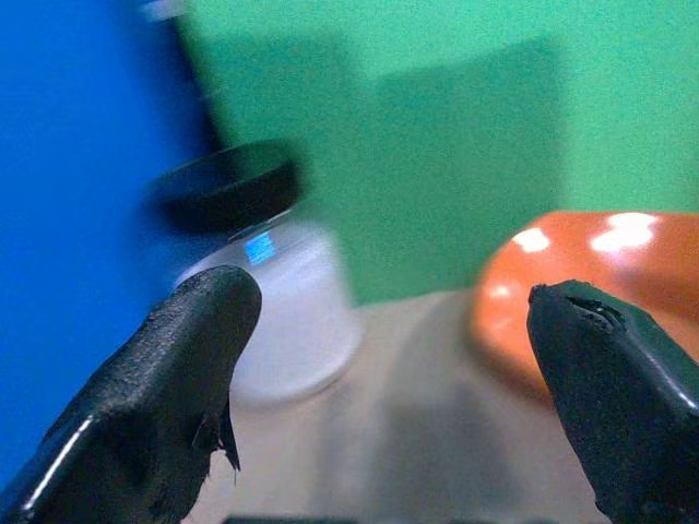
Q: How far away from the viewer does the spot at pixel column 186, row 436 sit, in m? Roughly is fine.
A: approx. 0.07 meters
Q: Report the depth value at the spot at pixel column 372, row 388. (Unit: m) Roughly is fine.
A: approx. 0.30 meters
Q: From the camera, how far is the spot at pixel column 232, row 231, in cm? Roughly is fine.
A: approx. 24 centimeters
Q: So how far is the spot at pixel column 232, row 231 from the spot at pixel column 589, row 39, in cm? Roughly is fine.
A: approx. 25 centimeters
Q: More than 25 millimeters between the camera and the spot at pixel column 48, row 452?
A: yep
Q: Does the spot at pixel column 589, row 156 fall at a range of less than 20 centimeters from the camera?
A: nope
